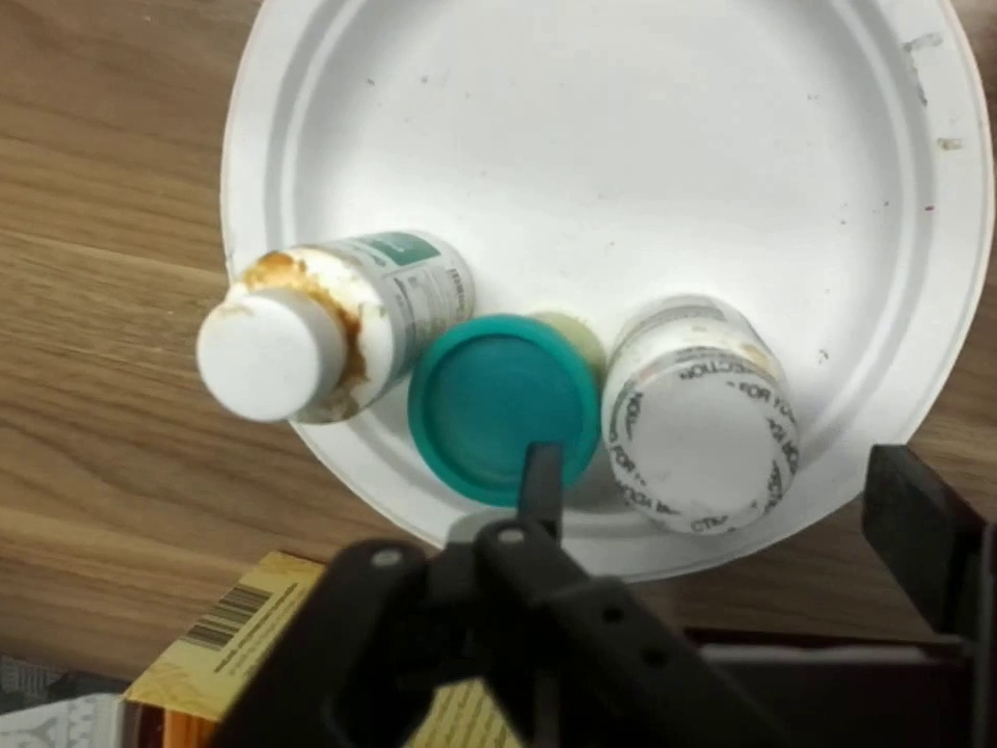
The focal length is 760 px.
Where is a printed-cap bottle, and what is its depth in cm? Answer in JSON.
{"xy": [699, 425], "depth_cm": 15.9}
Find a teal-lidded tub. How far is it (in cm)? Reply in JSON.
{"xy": [497, 401], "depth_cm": 20.2}
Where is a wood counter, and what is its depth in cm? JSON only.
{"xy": [75, 437], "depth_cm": 27.8}
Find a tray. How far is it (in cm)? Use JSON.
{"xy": [595, 135], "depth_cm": 22.8}
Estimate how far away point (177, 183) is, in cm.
24.8
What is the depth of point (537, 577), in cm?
10.8
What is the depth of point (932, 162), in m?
0.200
